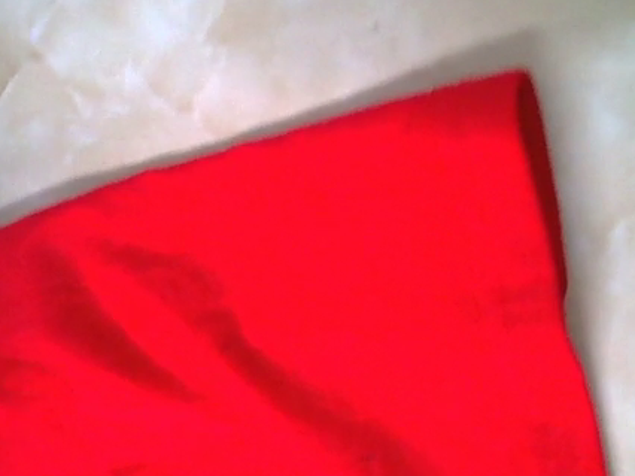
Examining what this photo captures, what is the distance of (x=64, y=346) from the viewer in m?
0.21

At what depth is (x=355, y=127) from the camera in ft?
0.50

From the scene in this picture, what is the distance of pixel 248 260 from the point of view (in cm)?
17.7

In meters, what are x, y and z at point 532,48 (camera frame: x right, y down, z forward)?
(0.050, -0.043, 0.135)

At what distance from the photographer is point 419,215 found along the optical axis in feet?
0.48

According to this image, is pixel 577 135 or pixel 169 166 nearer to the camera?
pixel 577 135

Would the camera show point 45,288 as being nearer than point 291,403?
No

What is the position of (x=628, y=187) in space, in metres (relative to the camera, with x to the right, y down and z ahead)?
(0.070, -0.012, 0.128)

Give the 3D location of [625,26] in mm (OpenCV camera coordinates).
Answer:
(66, -46, 125)

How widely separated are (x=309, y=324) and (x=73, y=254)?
0.298 feet

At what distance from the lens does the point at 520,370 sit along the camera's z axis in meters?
0.14

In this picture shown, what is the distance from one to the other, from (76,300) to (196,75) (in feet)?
0.29

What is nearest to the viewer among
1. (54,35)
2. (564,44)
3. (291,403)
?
(564,44)

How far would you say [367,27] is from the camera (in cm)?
15.4

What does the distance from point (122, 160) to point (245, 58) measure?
0.192ft

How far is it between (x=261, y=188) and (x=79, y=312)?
0.288ft

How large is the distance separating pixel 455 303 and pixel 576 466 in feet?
0.17

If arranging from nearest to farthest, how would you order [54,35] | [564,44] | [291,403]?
[564,44], [291,403], [54,35]

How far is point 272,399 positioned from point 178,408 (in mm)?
39

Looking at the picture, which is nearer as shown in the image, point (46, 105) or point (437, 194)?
point (437, 194)

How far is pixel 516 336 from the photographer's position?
0.459 ft

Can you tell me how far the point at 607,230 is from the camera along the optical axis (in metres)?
0.13

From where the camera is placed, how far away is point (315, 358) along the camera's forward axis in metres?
0.17
